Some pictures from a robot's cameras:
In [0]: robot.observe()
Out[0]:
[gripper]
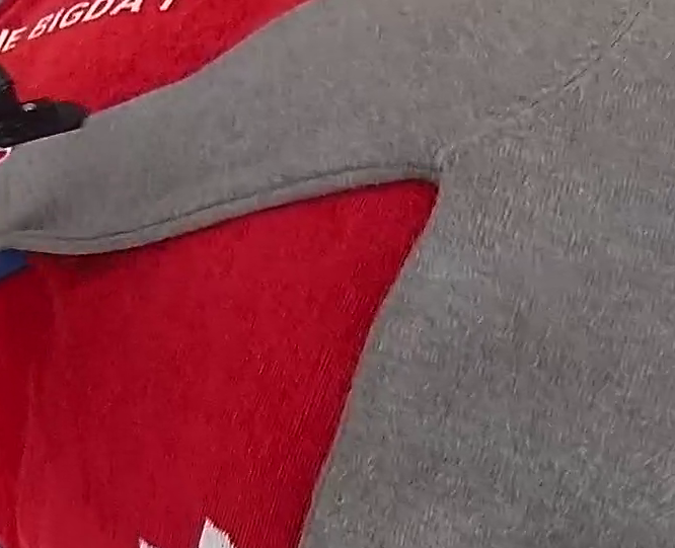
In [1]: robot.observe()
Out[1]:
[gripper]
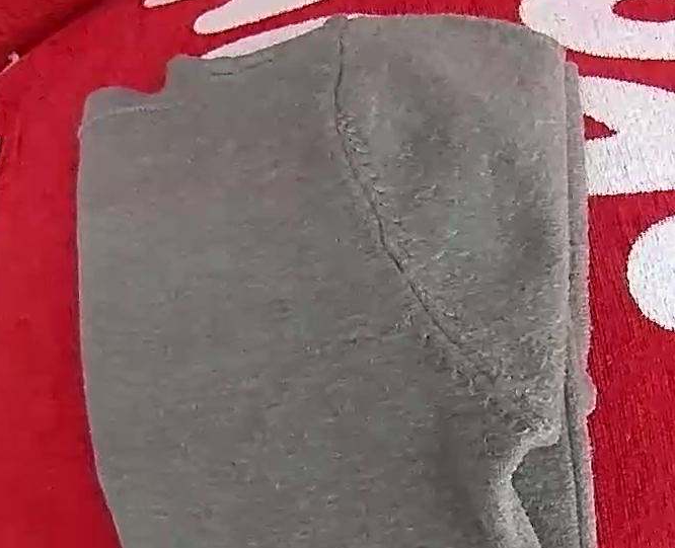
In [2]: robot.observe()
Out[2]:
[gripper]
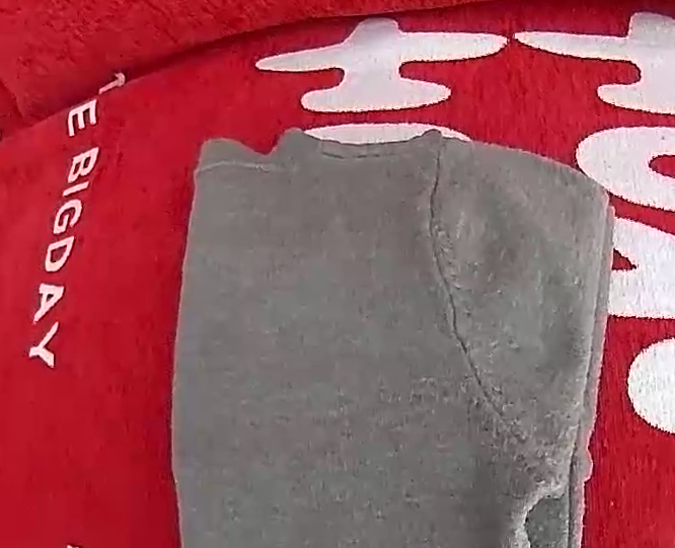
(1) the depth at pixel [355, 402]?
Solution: 0.280 meters
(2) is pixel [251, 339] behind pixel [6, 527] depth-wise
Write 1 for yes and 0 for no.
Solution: 0
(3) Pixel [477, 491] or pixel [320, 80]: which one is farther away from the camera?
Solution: pixel [320, 80]
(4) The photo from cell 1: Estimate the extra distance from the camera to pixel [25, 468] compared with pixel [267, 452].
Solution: 0.122 meters
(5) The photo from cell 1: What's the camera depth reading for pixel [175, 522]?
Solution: 0.233 meters
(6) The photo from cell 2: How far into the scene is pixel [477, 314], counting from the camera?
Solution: 0.274 meters
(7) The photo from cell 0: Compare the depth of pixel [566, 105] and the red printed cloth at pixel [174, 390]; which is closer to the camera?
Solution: pixel [566, 105]
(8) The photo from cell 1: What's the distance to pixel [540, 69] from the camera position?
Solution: 0.221 meters
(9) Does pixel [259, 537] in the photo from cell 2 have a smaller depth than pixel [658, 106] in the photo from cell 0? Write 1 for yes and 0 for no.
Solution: 0
